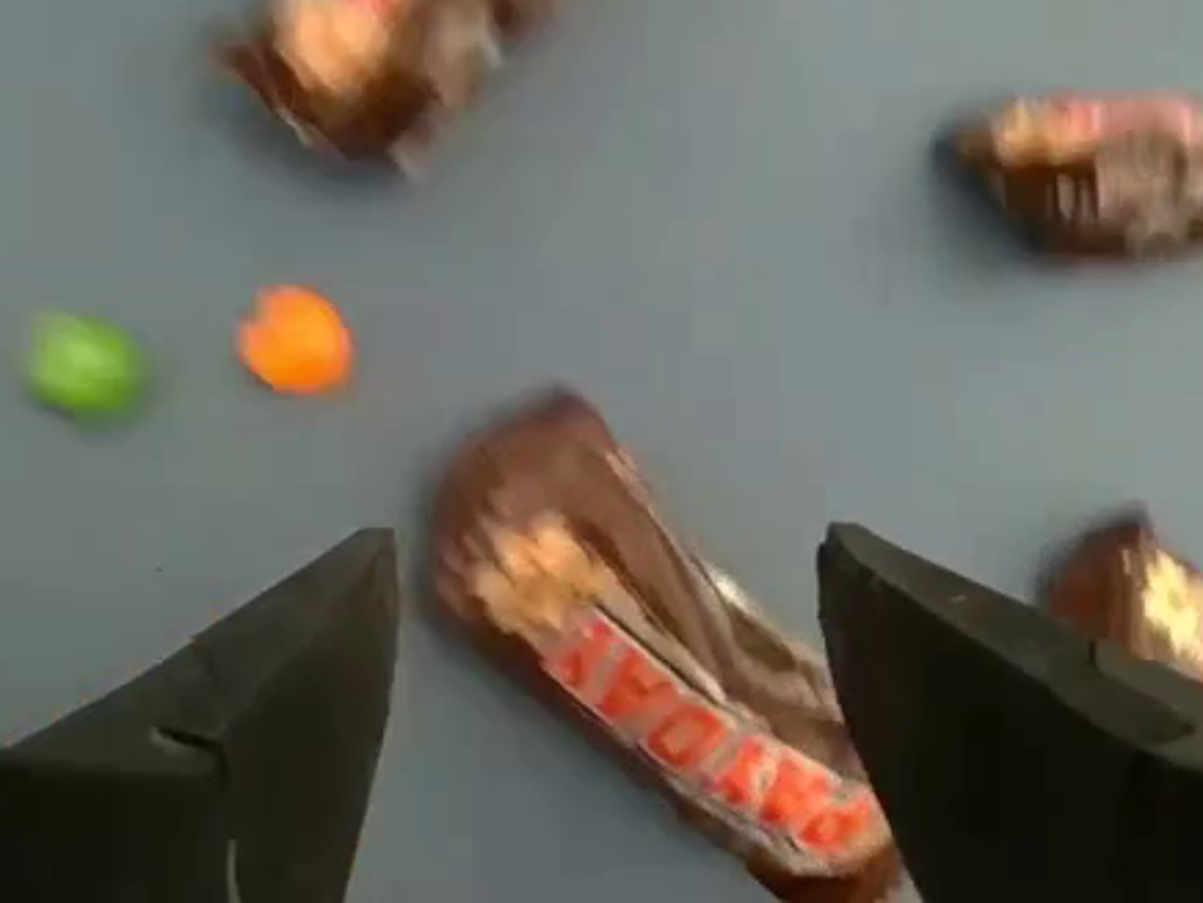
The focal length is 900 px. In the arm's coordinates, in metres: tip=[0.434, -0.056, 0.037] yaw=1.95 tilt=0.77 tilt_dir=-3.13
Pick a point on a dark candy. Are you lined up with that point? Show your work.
Dark candy: pixel (641, 633)
Spot straight below the gripper: (550, 586)
Error right in the picture ≈ 0.015 m
Error up in the picture ≈ -0.006 m
Picture right, in the arm's axes = (cos(yaw), sin(yaw)) = (cos(1.95), sin(1.95)) = (-0.370, 0.929)
Picture up, in the arm's axes = (-sin(yaw), cos(yaw)) = (-0.929, -0.370)
Move = error right · picture right + error up · picture up = 0.015 · (-0.370, 0.929) + (-0.006) · (-0.929, -0.370) = (0.000, 0.016) m
Target = tip + move = (0.434, -0.056) + (0.000, 0.016) = (0.434, -0.040) m
Length of the move = √(0.000² + 0.016²) = 0.016 m
Lined up (within 0.02 m)? 0.016 < 0.02, so yes
